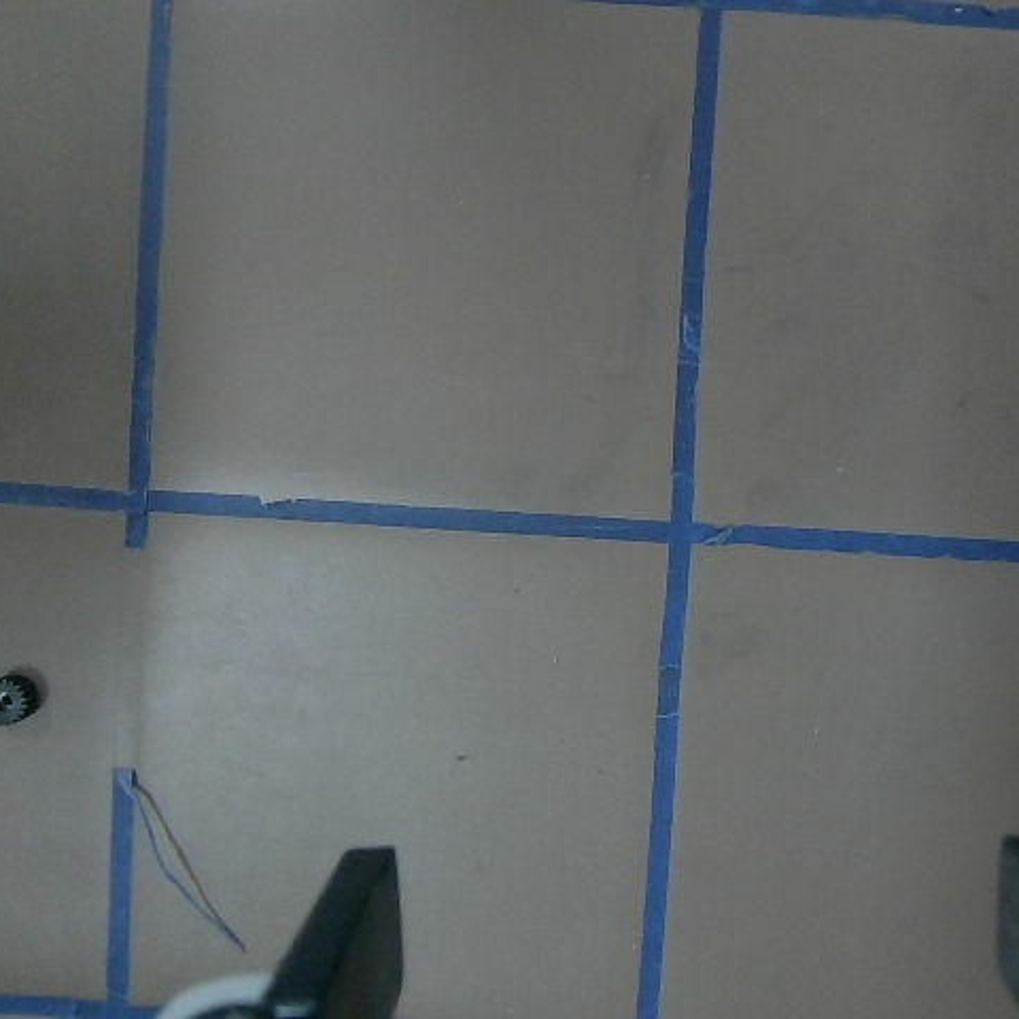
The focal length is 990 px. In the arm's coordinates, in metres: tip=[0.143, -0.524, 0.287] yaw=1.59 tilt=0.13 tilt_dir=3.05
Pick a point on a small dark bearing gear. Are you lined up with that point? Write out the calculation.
Small dark bearing gear: pixel (9, 701)
Spot straight below the gripper: (640, 649)
Gap right in the picture: about -0.287 m
Gap up in the picture: about -0.018 m
Picture right, in the arm's axes = (cos(yaw), sin(yaw)) = (cos(1.59), sin(1.59)) = (-0.019, 1.000)
Picture up, in the arm's axes = (-sin(yaw), cos(yaw)) = (-1.000, -0.019)
Move = gap right * picture right + gap up * picture up = -0.287 * (-0.019, 1.000) + (-0.018) * (-1.000, -0.019) = (0.023, -0.287) m
Goal = tip + move = (0.143, -0.524) + (0.023, -0.287) = (0.166, -0.811) m
Length of the move = sqrt(0.023^2 + (-0.287)^2) = 0.288 m
Lined up (within 0.02 m)? 0.288 >= 0.02, so no
